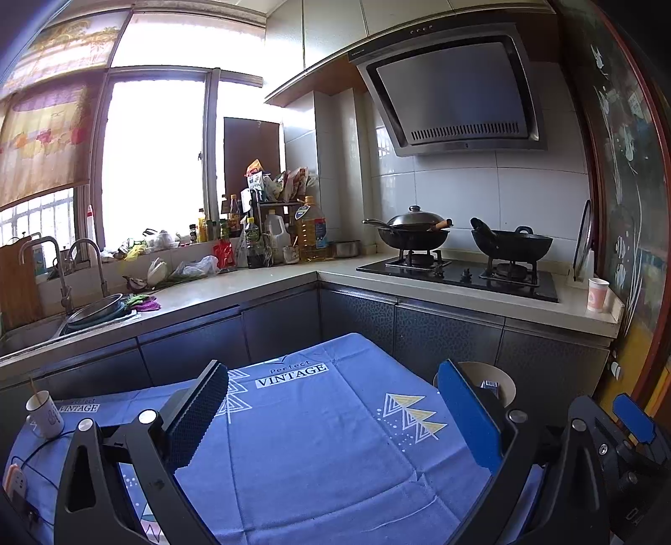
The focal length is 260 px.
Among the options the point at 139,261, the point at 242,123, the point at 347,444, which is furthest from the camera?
the point at 242,123

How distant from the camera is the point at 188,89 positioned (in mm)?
1041

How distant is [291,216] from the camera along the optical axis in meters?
1.347

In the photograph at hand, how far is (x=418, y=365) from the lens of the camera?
2.768ft

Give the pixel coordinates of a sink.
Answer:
(33, 336)

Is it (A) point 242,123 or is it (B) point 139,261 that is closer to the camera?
(B) point 139,261

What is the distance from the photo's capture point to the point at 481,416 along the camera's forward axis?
71mm

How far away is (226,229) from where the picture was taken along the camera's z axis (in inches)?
51.10

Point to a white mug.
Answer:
[43, 412]

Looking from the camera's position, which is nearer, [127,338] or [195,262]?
[127,338]

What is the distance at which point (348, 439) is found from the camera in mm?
380

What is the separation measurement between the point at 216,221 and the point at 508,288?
4.603 feet

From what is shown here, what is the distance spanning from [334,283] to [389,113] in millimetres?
841

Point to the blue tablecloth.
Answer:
(318,439)

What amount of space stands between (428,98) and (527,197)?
0.607m

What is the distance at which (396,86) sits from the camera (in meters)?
0.839

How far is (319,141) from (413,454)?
148.2 centimetres

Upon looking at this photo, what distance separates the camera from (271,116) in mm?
1472

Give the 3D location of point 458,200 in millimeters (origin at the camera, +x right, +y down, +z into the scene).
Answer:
(612, -427, 1090)

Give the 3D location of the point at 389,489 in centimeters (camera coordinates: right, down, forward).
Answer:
(8.2, 28.6, 27.9)
